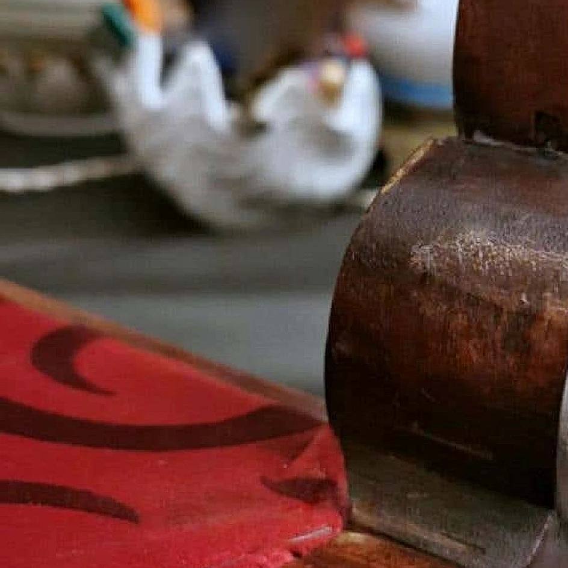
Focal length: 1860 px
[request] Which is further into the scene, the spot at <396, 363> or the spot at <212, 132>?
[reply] spot at <212, 132>
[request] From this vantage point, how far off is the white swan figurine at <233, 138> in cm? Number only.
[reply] 84.5
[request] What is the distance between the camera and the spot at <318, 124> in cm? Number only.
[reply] 85.9
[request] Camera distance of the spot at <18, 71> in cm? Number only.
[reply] 97.1
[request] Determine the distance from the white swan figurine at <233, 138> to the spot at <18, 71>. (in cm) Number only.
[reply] 18.0
